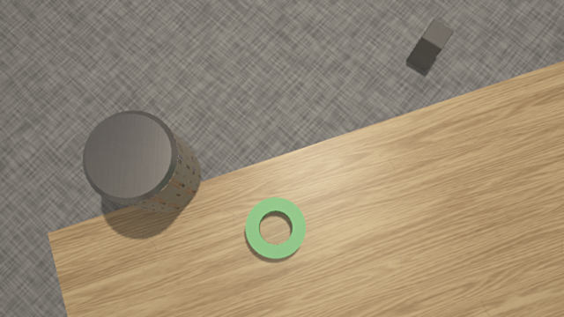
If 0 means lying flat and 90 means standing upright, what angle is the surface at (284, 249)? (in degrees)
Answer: 0°.
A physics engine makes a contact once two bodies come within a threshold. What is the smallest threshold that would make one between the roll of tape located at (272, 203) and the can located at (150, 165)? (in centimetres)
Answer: 6cm.
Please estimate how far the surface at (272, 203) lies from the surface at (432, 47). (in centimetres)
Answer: 21cm.
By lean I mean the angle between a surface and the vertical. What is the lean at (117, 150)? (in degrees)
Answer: 90°.
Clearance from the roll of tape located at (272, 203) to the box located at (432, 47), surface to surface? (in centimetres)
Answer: 19cm.
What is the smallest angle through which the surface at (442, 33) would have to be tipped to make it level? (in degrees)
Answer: 0°.
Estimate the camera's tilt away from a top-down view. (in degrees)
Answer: 11°.
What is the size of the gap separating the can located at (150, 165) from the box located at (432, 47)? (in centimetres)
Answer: 24cm.
